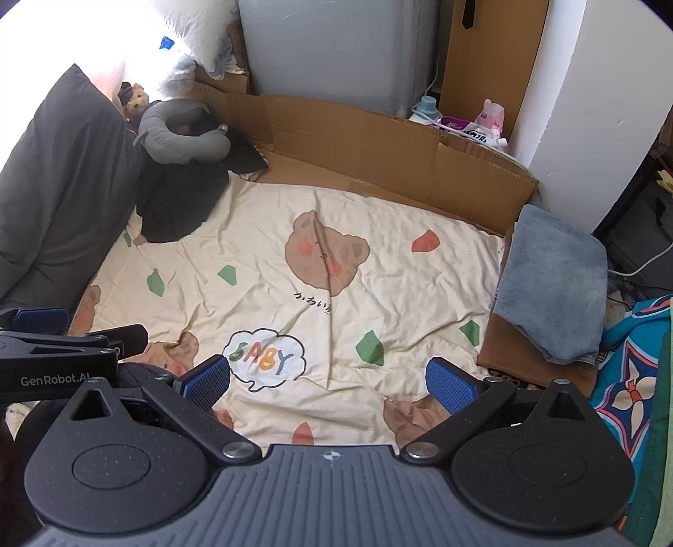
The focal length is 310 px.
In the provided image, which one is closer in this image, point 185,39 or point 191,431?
point 191,431

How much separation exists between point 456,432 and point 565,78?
656 mm

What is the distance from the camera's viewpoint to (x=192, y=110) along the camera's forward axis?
0.86 meters

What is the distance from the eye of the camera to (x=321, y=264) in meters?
0.71

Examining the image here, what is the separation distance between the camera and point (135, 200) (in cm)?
78.6

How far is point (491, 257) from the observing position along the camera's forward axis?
694 millimetres

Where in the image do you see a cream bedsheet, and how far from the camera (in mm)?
[261, 261], 729 mm

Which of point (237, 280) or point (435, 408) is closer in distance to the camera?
point (435, 408)

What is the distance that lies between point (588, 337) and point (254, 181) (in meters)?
0.95

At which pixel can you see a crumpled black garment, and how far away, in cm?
(177,202), 76.6 cm

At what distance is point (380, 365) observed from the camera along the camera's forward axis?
0.59m

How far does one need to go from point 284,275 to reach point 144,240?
17.19 inches

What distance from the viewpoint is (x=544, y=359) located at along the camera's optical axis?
19.59 inches

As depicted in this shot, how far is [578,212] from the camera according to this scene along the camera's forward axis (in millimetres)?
576

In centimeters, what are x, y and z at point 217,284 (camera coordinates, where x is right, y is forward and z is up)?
(-26.5, 70.4, -1.7)

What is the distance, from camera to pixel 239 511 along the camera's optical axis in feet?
0.13

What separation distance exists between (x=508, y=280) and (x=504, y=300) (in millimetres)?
44

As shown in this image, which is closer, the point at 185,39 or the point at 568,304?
the point at 568,304

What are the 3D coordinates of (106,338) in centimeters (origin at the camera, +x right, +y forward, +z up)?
(-12.2, 13.8, -3.3)

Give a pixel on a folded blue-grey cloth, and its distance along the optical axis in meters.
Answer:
(551, 286), 0.492 meters
